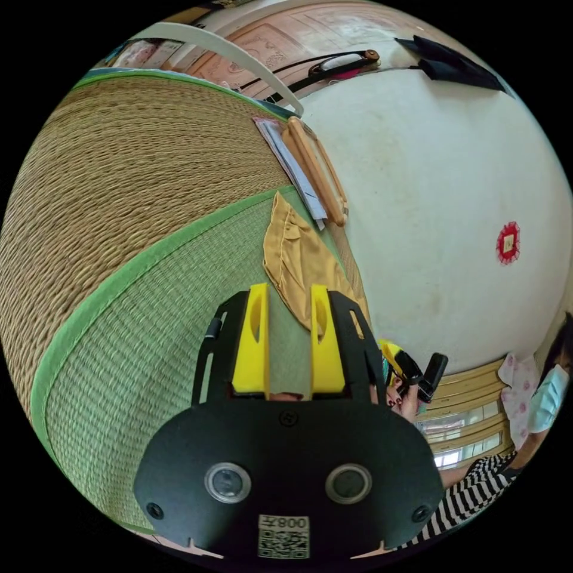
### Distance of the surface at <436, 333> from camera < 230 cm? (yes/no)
Yes.

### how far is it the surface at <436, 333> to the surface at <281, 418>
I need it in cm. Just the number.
156

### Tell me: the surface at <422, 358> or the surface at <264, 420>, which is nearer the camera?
surface at <264, 420>

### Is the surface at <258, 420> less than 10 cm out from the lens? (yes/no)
Yes.

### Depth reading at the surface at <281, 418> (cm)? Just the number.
5

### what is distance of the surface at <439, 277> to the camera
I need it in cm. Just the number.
76

